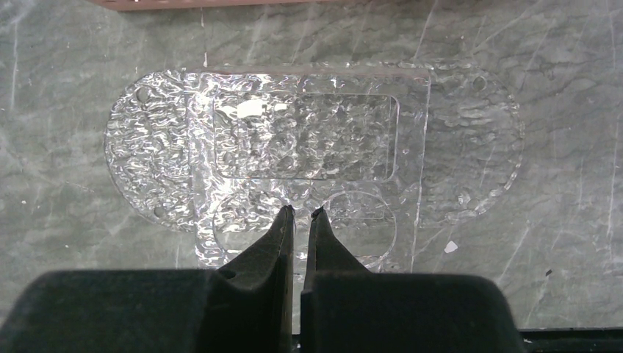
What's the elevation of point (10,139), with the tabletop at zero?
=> ~0.000 meters
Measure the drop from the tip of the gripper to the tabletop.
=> ~0.083 meters
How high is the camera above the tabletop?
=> ~0.225 meters
